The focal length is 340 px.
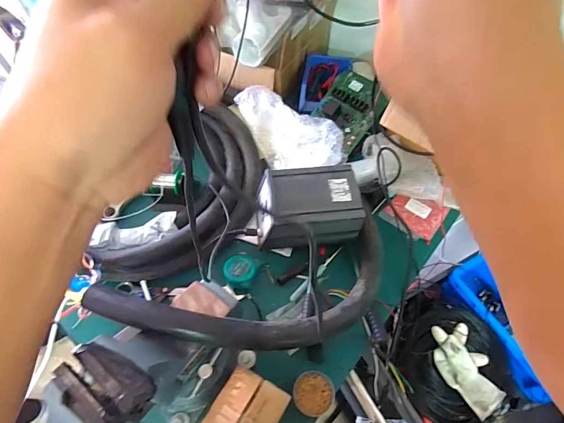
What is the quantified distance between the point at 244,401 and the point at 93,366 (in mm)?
190

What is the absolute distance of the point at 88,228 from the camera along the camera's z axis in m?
0.166

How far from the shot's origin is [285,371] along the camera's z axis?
1.853ft

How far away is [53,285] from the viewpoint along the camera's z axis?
0.525ft

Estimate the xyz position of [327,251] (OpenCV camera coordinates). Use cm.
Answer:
(9.4, 8.2, 69.6)

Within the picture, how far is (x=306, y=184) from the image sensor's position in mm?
628

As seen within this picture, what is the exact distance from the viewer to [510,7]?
103mm

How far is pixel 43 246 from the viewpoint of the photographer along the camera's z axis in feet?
0.480

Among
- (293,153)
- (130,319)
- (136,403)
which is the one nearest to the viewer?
(136,403)

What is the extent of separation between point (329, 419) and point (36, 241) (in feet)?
4.030

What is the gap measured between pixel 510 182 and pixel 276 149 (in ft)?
2.310

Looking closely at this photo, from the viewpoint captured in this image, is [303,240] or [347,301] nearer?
[347,301]

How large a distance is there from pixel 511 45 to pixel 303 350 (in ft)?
1.812

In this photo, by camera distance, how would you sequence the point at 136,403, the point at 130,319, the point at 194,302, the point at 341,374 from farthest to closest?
the point at 341,374 → the point at 194,302 → the point at 130,319 → the point at 136,403

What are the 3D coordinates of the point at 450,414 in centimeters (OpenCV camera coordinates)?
(32.9, 39.6, 64.6)

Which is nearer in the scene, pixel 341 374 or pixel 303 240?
pixel 341 374

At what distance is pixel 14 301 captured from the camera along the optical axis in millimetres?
143

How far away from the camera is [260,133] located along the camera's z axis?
0.829 m

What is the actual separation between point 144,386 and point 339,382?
0.334m

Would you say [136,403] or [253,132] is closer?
[136,403]

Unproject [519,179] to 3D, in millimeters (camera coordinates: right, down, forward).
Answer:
(88, -12, 126)

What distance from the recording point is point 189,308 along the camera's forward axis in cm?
49.6

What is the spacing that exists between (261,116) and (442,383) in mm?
703
